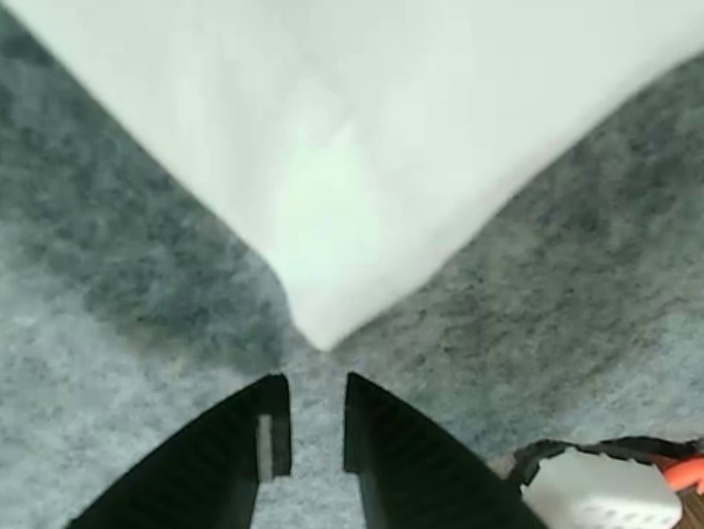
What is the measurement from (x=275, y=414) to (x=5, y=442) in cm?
4.6

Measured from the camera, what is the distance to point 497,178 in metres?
0.103

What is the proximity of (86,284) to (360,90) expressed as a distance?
0.047 metres

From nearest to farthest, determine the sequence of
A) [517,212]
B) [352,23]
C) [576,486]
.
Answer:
[352,23]
[517,212]
[576,486]

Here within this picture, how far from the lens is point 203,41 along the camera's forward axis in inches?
2.88

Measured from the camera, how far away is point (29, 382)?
0.103 m

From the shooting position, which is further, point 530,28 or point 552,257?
point 552,257

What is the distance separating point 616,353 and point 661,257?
31mm

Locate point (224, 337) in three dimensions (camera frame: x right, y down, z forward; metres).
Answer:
(-0.022, 0.013, 0.112)

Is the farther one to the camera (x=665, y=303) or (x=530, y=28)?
(x=665, y=303)

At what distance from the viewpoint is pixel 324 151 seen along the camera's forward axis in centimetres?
8.9

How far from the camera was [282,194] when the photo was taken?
3.66 inches

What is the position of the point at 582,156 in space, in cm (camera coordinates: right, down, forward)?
(3.6, -1.7, 10.6)

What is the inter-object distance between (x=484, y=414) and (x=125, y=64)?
116 millimetres

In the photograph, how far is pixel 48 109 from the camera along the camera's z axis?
7.3 cm

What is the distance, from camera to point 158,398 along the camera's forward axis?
11.6 cm

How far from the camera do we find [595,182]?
111 millimetres

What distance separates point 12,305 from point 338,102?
5.4 centimetres

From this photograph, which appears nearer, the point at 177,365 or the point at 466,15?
the point at 466,15

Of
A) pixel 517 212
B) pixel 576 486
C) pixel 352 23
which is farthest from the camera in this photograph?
pixel 576 486

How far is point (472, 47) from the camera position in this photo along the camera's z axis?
0.083 meters

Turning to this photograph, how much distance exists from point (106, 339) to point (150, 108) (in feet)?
0.138

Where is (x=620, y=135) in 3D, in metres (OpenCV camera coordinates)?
(0.041, -0.020, 0.105)
